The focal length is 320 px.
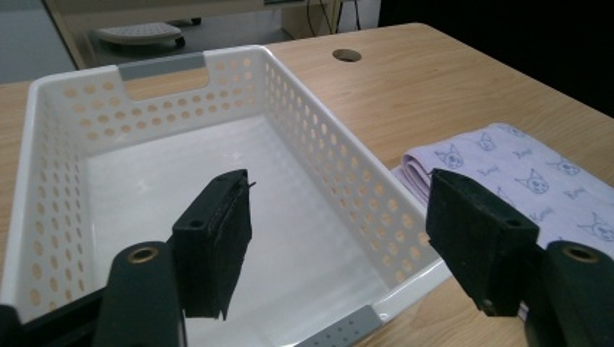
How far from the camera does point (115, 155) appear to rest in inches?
12.53

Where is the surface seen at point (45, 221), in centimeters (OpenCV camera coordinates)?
(-15.8, 2.9, 18.8)

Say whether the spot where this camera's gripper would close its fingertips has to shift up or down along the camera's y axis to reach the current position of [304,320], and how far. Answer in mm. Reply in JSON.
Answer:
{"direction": "down", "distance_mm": 94}

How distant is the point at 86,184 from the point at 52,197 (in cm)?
8.3

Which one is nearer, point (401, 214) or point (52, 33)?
point (401, 214)

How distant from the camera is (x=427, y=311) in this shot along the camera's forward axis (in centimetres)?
22.8

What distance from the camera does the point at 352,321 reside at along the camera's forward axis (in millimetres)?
142

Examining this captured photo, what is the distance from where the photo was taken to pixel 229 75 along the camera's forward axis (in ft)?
1.104

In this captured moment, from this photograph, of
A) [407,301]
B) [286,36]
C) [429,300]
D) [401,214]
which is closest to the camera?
[407,301]

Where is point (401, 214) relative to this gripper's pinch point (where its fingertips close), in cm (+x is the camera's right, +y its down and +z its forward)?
(5.2, 1.9, 9.0)

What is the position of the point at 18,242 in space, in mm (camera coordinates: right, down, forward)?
(-144, 34, 155)

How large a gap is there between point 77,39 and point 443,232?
158.6cm

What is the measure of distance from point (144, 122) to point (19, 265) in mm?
202

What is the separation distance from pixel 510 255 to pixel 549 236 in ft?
0.792

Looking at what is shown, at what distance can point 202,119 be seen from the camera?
13.80 inches

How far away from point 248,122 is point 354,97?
15.3 centimetres

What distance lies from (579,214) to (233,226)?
0.320 meters

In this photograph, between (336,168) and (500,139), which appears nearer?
(336,168)

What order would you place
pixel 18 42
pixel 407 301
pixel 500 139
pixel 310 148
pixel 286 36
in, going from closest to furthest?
pixel 407 301, pixel 310 148, pixel 500 139, pixel 18 42, pixel 286 36

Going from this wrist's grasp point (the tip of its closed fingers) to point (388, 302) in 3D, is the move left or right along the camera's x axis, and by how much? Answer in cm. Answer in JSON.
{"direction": "right", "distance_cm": 2.9}

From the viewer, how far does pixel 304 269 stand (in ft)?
0.799

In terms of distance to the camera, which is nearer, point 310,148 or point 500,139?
point 310,148

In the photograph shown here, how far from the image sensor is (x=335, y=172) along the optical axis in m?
0.265

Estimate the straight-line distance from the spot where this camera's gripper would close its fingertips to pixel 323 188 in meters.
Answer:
0.178

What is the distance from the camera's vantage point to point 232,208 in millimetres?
82

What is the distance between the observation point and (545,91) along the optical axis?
0.482 m

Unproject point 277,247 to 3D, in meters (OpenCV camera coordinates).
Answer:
(-0.024, 0.060, 0.256)
